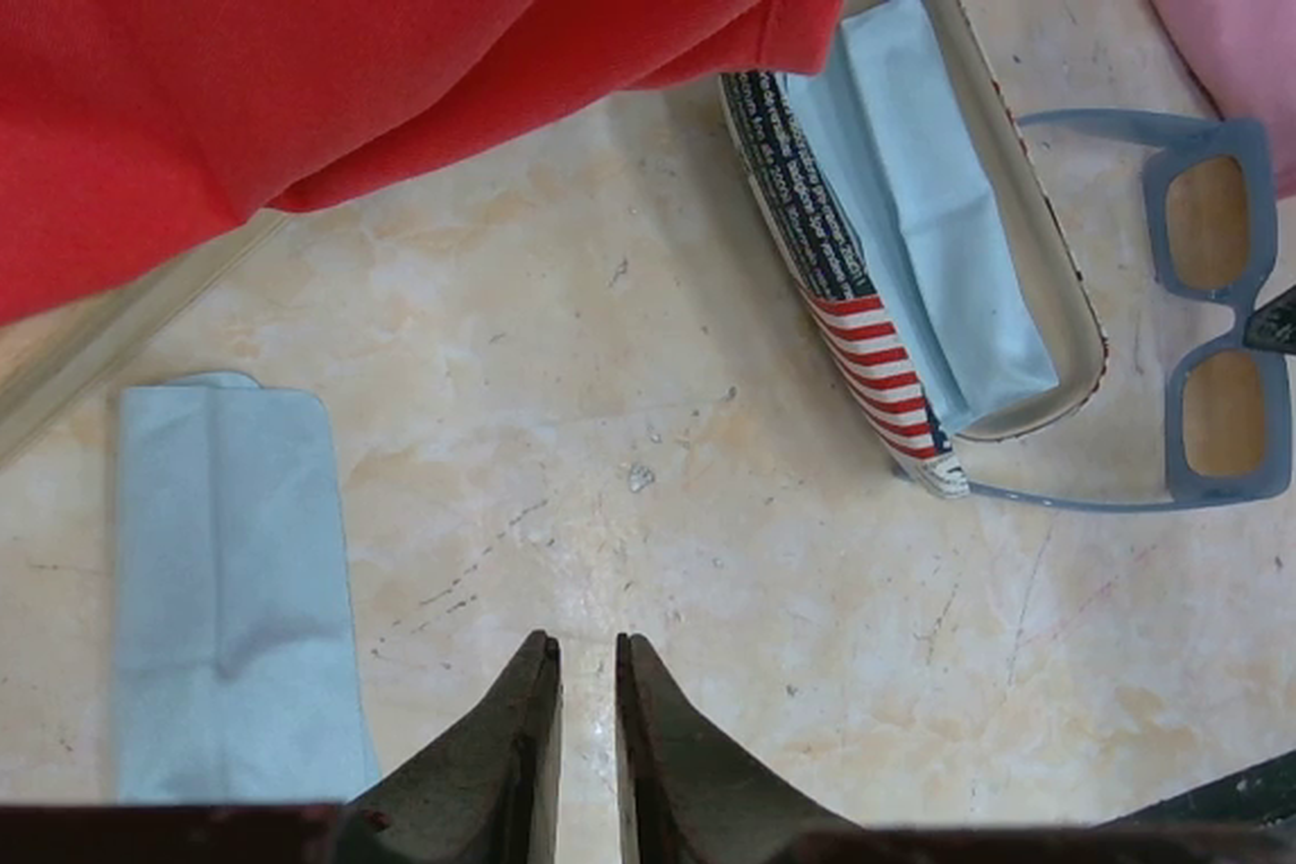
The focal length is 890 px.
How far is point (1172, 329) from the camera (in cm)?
37.1
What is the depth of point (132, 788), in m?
0.226
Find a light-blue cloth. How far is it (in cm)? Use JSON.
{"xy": [222, 589], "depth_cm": 23.2}
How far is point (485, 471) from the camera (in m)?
0.263
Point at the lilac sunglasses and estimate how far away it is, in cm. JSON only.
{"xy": [1213, 222], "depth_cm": 37.3}
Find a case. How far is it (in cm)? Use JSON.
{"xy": [912, 227], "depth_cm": 28.3}
